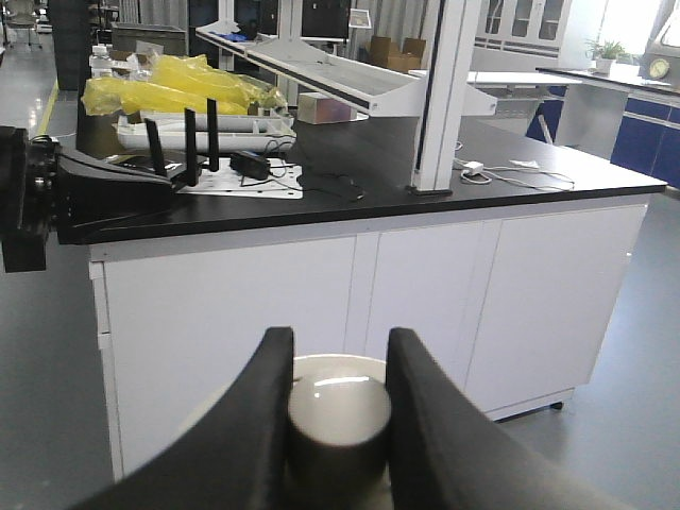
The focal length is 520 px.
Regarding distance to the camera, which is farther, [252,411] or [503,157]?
[503,157]

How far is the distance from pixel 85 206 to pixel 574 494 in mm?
423

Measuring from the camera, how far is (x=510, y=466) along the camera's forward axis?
72 millimetres

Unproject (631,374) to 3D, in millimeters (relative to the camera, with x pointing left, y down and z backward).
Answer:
(-1075, 497, -1928)

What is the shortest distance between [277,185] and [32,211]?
2.599ft

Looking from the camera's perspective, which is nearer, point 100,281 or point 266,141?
point 100,281

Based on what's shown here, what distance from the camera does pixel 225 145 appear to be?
1282 millimetres

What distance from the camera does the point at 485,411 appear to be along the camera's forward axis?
1.558 m

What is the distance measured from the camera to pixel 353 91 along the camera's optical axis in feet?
3.925

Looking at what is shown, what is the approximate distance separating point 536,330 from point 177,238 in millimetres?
1048

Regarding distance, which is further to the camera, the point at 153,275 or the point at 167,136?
the point at 167,136

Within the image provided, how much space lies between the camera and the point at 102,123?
158.2 cm

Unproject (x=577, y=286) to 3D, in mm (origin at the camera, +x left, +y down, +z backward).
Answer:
(-683, 136, -1499)

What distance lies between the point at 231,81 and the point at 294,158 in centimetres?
50.7

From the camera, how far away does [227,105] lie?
1687mm

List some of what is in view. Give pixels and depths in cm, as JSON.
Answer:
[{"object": "knob", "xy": [335, 421], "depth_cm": 10.1}]

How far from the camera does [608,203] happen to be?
1402mm

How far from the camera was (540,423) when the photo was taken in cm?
166.0
